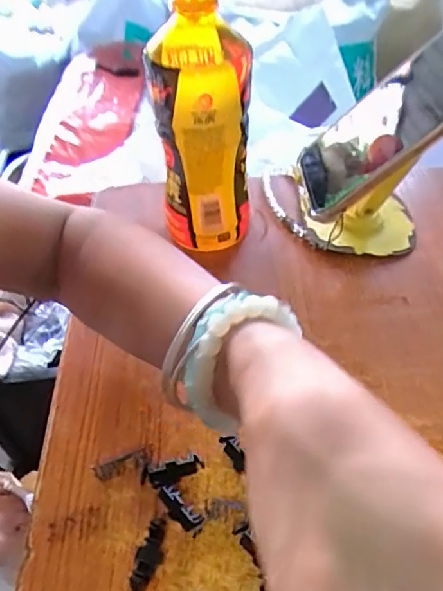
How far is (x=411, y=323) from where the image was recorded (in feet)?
1.22

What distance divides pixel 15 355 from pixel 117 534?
1.635ft

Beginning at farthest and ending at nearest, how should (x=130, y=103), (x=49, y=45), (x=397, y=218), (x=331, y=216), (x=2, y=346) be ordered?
1. (x=49, y=45)
2. (x=130, y=103)
3. (x=2, y=346)
4. (x=397, y=218)
5. (x=331, y=216)

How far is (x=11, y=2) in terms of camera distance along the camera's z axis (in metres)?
1.23

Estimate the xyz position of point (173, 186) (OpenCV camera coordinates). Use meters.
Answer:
(-0.036, -0.082, 0.387)

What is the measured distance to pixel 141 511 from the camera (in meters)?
0.28

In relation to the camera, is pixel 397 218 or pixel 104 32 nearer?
pixel 397 218

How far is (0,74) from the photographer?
1143 millimetres

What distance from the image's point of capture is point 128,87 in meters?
0.97

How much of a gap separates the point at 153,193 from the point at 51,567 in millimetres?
318

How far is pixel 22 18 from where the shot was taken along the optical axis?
1.19m

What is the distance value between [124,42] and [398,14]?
0.56m

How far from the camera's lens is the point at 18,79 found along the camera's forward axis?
1.13 meters

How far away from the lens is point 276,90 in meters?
0.87

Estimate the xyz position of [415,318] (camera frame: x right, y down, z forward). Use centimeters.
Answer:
(13.9, 1.6, 37.3)

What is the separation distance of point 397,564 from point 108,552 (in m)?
0.20

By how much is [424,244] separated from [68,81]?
0.86 m

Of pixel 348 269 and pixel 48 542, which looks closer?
pixel 48 542

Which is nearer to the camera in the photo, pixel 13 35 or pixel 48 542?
pixel 48 542

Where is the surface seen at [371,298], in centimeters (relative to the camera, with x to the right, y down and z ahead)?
(11.1, 0.2, 38.4)

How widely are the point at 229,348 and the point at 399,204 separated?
32.8 centimetres

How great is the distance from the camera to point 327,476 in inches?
5.04

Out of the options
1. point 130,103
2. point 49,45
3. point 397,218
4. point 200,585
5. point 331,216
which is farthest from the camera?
point 49,45
